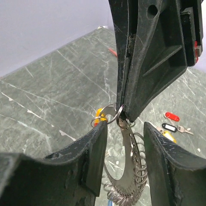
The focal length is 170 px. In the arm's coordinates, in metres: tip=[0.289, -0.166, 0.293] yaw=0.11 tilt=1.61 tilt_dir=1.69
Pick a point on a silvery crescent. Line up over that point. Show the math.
Silvery crescent: pixel (131, 172)
Going straight down, the gripper lands at: (128, 125)
Offset right in the image: about 0.006 m
Offset up in the image: about -0.034 m
Image right, in the arm's axes = (cos(yaw), sin(yaw)) = (cos(0.11), sin(0.11)) = (0.994, 0.110)
Image up, in the arm's axes = (-sin(yaw), cos(yaw)) = (-0.110, 0.994)
Move = offset right * image right + offset up * image up = 0.006 * (0.994, 0.110) + (-0.034) * (-0.110, 0.994) = (0.010, -0.033) m
Goal = tip + move = (0.289, -0.166) + (0.010, -0.033) = (0.299, -0.199) m
Length of the move = sqrt(0.010^2 + (-0.033)^2) = 0.034 m
Lined up to begin with (within 0.02 m)? 0.034 >= 0.02, so no
